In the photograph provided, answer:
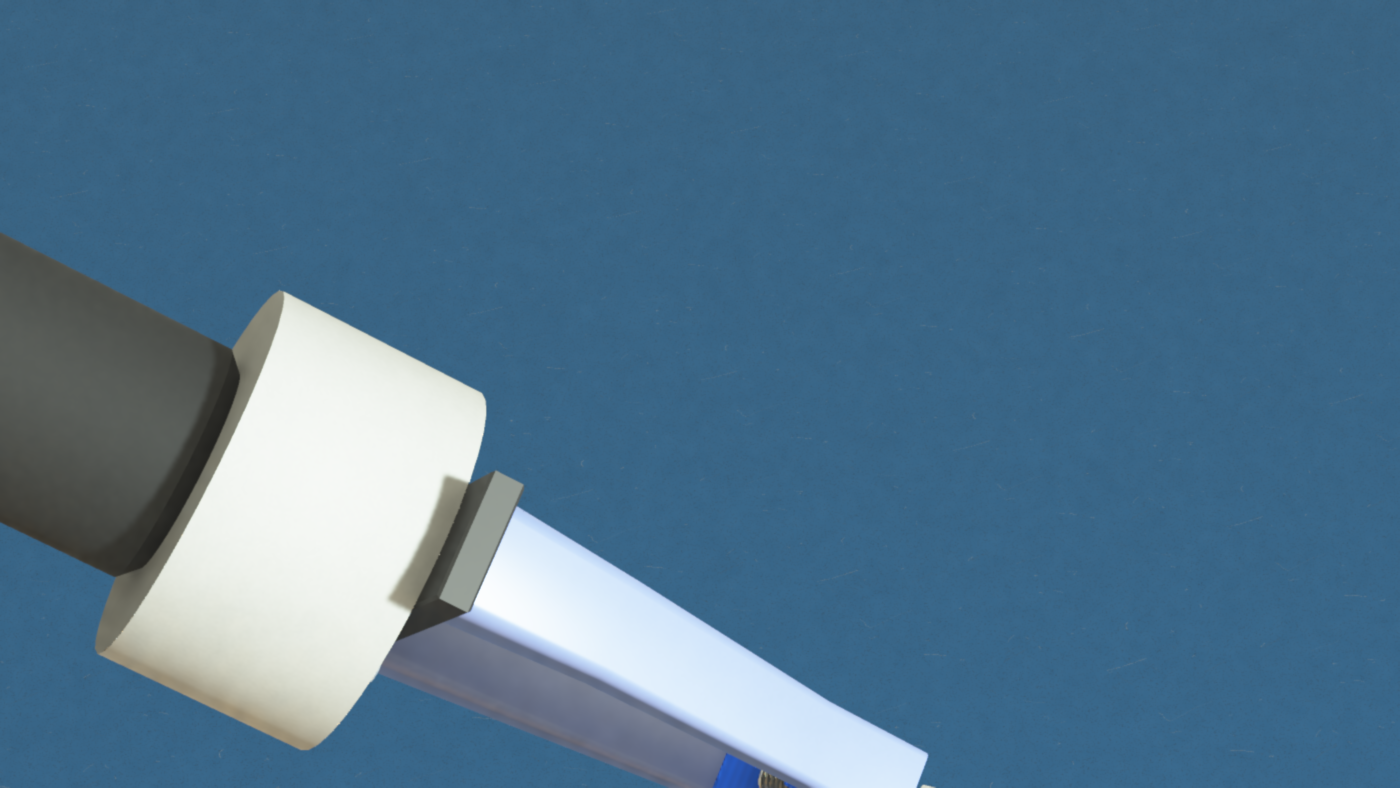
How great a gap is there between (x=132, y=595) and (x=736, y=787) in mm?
119

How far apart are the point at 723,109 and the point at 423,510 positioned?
293.6cm

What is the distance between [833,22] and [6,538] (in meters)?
1.414

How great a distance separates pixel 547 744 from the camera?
2.321 m

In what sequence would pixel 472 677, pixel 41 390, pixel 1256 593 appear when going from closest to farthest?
pixel 41 390, pixel 472 677, pixel 1256 593

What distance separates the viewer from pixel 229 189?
10.498 ft

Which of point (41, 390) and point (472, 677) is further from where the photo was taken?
point (472, 677)

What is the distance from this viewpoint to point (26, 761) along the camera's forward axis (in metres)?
2.292

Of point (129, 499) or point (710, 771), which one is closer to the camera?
point (129, 499)

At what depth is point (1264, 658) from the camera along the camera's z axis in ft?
8.003

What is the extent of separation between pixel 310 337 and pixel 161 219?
2.686 meters

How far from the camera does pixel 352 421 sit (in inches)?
19.25

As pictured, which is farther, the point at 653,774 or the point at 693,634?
the point at 653,774

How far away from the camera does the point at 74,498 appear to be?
0.488m

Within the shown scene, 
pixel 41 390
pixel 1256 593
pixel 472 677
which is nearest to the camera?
pixel 41 390

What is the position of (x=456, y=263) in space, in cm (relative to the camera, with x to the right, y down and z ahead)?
(-24.2, -13.0, 305.2)

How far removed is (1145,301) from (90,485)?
2.568 m

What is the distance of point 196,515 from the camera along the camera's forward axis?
1.568 feet

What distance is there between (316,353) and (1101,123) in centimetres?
294.9

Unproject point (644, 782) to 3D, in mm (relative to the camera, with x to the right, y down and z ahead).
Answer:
(-41, 288, 2279)

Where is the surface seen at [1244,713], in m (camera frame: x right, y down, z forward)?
(0.420, 0.246, 2.370)

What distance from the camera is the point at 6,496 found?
49.0 cm

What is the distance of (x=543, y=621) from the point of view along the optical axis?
0.490 m
